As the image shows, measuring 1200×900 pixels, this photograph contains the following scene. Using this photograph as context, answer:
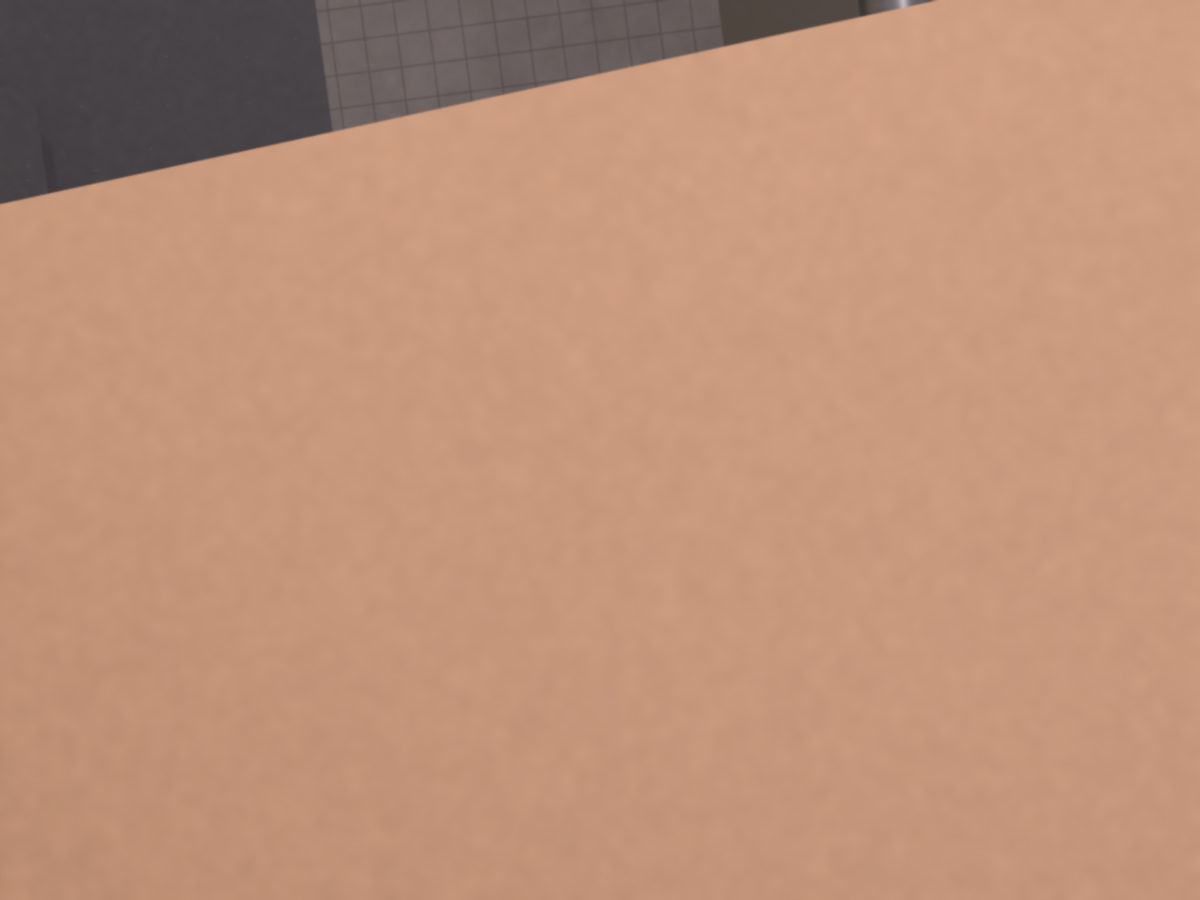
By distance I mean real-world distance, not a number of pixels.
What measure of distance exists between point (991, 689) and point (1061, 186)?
12.1cm

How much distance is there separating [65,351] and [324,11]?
3.124 meters

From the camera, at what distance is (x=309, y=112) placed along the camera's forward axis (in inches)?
64.95

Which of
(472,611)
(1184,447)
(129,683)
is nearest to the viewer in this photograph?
(1184,447)

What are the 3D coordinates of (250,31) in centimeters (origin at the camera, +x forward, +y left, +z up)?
(161.1, 23.5, 28.1)

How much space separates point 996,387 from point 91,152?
1.041 m

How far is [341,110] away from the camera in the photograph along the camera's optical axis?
385.5cm

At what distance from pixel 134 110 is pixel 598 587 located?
95.8 centimetres

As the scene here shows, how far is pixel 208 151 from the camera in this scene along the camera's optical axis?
1.574 metres

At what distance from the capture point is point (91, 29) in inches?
59.20

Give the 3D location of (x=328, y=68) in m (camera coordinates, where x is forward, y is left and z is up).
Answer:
(3.851, 0.437, 0.613)

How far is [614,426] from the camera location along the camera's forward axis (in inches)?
25.19

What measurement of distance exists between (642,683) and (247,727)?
17.5cm

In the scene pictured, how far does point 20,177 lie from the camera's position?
1.421m

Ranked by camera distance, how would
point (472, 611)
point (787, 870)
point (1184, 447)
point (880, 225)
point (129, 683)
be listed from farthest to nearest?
point (129, 683), point (472, 611), point (787, 870), point (880, 225), point (1184, 447)

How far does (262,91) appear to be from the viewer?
1616 mm

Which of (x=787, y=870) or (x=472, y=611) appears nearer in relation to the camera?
(x=787, y=870)

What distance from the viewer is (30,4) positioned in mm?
1467

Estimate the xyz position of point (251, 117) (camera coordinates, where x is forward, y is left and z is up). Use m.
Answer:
(1.607, 0.234, 0.223)

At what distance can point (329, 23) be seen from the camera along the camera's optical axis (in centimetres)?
384.6

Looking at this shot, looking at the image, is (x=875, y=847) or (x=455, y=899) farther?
(x=455, y=899)

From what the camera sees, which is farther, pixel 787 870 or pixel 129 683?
pixel 129 683

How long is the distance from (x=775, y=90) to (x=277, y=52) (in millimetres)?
1089
